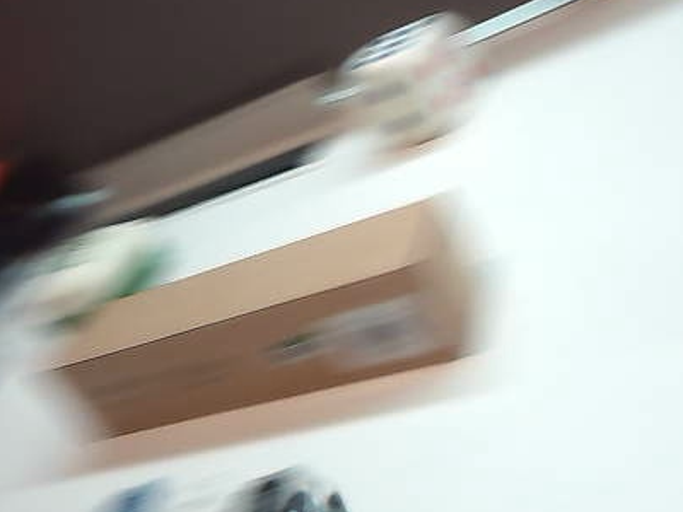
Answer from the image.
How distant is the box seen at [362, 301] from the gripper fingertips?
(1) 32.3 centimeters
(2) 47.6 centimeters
1

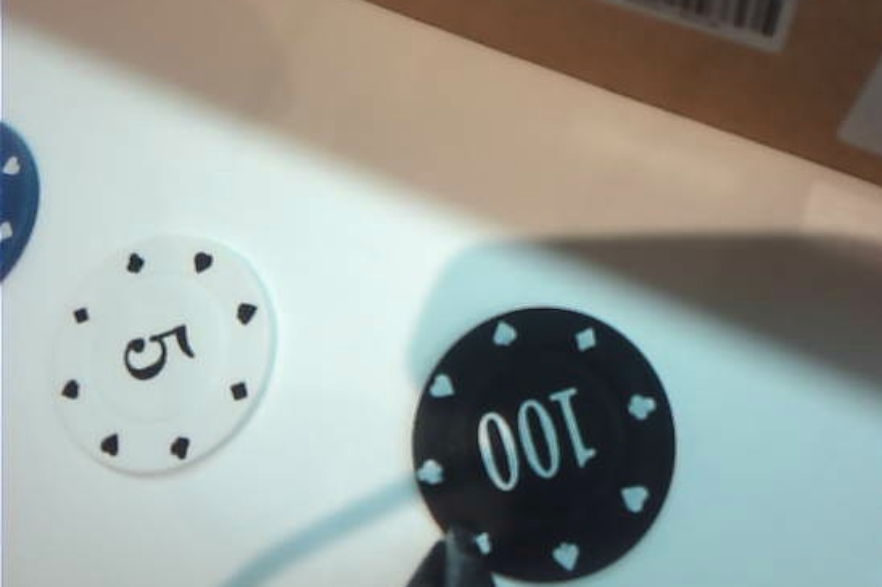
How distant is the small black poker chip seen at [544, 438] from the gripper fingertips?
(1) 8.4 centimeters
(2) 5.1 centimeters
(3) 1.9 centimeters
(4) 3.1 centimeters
3

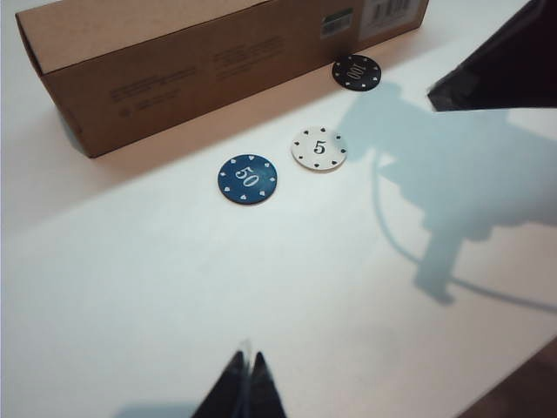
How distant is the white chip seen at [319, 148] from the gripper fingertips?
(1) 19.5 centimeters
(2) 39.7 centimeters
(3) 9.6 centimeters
1

